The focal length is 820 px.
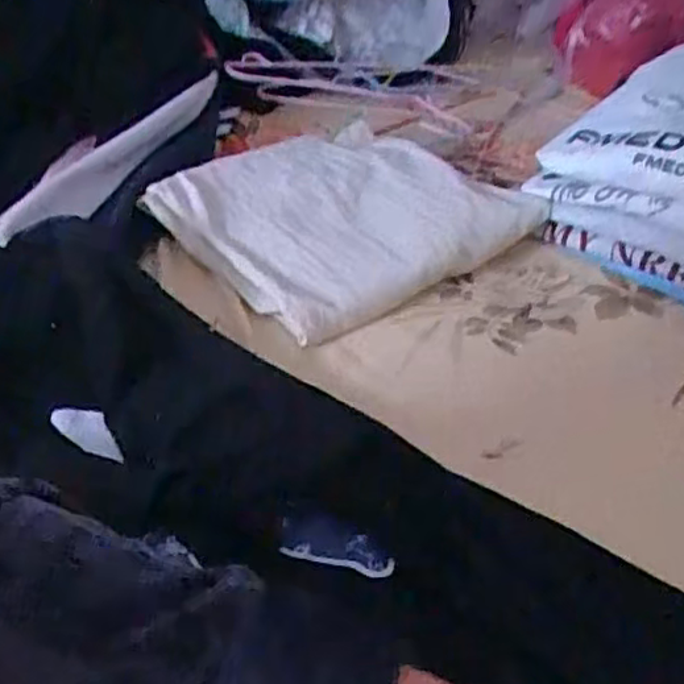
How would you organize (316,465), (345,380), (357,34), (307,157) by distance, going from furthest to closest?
1. (357,34)
2. (307,157)
3. (345,380)
4. (316,465)

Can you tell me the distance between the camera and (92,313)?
2.044ft

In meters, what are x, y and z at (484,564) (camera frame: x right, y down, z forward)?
(0.079, 0.123, 0.454)

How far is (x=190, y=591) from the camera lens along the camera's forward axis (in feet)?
0.930

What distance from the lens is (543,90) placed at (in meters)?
1.185

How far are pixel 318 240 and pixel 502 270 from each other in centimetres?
17.2

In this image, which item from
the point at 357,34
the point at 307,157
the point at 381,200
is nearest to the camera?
the point at 381,200

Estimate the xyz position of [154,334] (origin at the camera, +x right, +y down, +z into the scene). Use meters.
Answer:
(-0.139, -0.006, 0.612)

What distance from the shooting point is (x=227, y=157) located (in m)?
0.848

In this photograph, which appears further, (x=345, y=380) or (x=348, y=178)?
(x=348, y=178)

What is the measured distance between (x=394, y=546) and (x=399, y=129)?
661 millimetres

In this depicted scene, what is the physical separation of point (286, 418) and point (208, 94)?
63.2cm

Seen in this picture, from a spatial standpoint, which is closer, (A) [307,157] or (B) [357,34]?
(A) [307,157]

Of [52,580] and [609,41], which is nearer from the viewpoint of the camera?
[52,580]

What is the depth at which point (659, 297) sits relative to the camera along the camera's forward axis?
2.328ft

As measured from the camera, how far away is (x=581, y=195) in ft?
2.452

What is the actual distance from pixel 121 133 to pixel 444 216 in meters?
0.366

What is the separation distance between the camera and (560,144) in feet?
2.513

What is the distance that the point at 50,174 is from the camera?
81.0cm

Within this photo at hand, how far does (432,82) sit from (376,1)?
0.532 ft

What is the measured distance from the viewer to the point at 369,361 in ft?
2.071

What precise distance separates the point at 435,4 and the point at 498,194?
0.581 meters

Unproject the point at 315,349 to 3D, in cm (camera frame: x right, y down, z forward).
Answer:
(-2.0, 0.6, 63.0)
